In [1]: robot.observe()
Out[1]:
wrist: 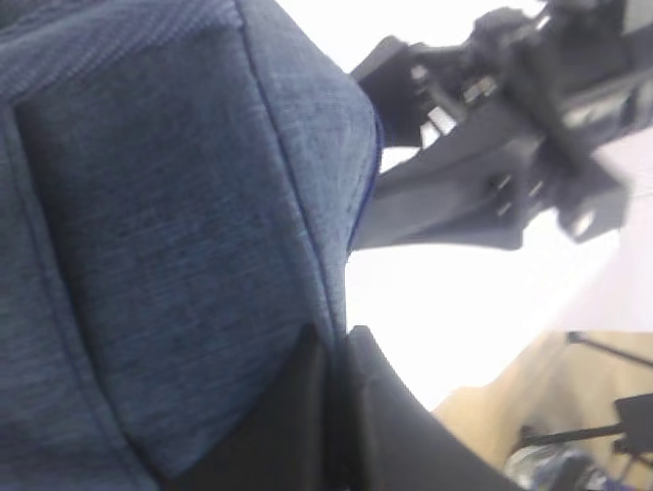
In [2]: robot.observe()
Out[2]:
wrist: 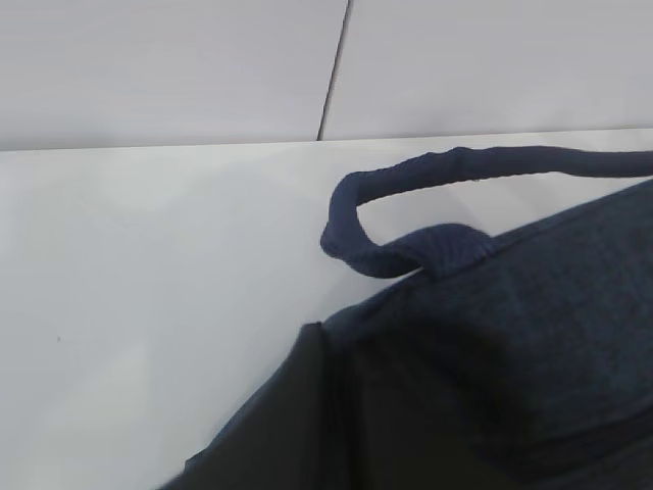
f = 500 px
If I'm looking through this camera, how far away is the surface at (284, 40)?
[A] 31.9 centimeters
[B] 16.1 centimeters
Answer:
[A] 31.9 centimeters
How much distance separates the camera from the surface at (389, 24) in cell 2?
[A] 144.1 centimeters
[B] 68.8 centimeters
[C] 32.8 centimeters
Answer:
[C] 32.8 centimeters
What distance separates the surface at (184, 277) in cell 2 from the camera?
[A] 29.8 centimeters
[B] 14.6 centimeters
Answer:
[A] 29.8 centimeters
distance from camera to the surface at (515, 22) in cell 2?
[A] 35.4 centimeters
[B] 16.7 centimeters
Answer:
[A] 35.4 centimeters
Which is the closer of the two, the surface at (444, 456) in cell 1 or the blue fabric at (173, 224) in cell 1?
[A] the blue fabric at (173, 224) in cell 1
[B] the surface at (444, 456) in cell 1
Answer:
[B] the surface at (444, 456) in cell 1
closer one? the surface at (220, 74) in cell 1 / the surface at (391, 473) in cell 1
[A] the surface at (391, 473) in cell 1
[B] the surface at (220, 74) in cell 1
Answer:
[A] the surface at (391, 473) in cell 1
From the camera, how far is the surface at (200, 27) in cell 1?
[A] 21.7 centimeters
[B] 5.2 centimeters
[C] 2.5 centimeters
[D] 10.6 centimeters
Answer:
[D] 10.6 centimeters
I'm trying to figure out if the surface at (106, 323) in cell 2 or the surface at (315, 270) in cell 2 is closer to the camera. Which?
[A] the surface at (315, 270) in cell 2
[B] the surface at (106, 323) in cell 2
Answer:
[B] the surface at (106, 323) in cell 2
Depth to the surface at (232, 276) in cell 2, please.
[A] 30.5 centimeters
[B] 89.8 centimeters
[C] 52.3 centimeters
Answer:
[A] 30.5 centimeters
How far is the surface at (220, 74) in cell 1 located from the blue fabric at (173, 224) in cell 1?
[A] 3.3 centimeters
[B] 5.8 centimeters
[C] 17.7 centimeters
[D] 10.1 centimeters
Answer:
[A] 3.3 centimeters
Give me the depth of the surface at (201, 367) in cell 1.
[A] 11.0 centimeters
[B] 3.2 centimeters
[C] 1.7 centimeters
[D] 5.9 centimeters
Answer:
[A] 11.0 centimeters
